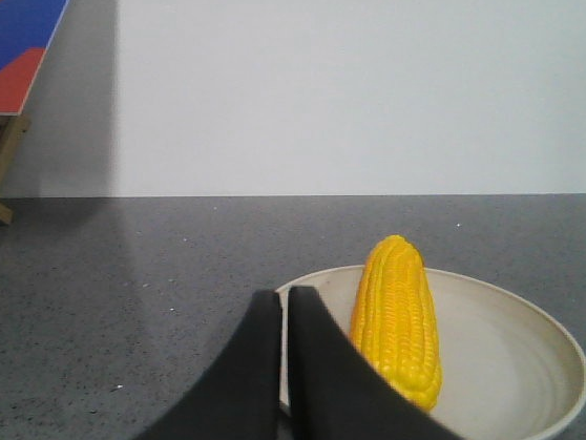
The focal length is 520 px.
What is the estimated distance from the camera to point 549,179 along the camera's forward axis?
70.4 cm

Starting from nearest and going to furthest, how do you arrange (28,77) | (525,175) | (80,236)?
(28,77)
(80,236)
(525,175)

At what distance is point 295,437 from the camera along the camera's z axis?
0.10 metres

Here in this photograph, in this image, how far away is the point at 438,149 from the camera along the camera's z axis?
2.253ft

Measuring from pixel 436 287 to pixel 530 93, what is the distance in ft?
1.21

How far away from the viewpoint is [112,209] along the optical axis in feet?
2.11

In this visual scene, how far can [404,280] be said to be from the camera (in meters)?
0.38

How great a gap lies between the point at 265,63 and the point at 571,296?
0.41 metres

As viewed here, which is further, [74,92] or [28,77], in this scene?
[74,92]

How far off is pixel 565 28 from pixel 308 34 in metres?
0.31

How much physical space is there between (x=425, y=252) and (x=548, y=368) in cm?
20.5

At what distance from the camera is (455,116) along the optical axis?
0.67 metres

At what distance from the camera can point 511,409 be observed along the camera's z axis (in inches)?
12.09

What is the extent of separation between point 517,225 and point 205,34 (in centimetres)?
42.9

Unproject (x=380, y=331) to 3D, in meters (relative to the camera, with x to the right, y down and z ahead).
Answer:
(0.055, 0.070, 0.335)

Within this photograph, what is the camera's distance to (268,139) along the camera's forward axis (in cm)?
67.0

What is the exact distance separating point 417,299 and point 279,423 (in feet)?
0.42

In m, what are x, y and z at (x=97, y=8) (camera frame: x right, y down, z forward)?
(-0.236, -0.254, 0.614)

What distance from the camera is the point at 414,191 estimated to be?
27.71 inches

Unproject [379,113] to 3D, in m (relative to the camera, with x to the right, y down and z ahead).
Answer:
(0.110, -0.135, 0.659)

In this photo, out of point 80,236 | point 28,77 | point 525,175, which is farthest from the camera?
point 525,175

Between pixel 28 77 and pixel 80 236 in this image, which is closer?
pixel 28 77
